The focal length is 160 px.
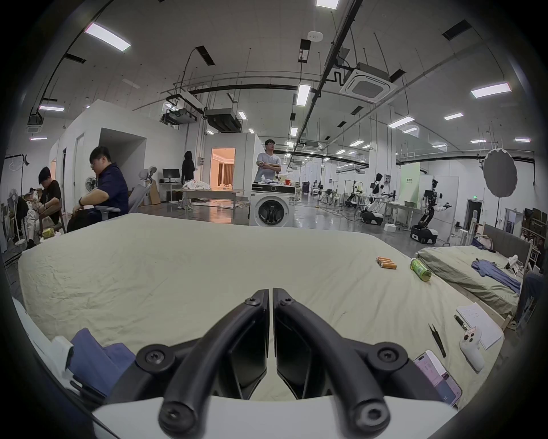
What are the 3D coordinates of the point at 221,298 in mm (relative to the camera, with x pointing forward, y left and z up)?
(367, 134, -199)

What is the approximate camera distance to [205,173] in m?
6.85

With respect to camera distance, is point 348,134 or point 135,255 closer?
point 135,255

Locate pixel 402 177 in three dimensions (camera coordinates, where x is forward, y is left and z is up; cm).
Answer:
(430.0, -440.4, 146.4)

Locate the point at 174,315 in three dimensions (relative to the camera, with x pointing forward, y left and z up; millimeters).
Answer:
(275, 221, -213)

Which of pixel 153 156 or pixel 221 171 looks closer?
pixel 153 156

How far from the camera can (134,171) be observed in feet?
13.62

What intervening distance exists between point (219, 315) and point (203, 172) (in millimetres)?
7628

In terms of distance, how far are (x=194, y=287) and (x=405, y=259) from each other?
0.94 m

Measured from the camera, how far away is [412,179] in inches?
147.53

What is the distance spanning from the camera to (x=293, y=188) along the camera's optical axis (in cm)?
211.1

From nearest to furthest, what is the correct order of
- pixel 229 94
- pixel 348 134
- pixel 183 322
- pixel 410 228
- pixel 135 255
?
pixel 183 322 → pixel 135 255 → pixel 410 228 → pixel 229 94 → pixel 348 134

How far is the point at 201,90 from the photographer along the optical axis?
11.820 feet

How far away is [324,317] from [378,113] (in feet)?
27.40

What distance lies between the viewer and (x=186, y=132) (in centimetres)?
571.9

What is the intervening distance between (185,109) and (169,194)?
331.7cm

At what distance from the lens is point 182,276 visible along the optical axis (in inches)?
16.81

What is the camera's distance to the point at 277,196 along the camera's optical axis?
2115 mm

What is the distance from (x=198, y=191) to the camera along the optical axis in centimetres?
205.9

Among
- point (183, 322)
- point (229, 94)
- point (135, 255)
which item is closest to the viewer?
point (183, 322)

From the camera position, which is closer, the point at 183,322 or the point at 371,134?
the point at 183,322

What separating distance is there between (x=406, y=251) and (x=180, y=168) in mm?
7992

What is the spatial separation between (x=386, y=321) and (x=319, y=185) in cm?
769.7
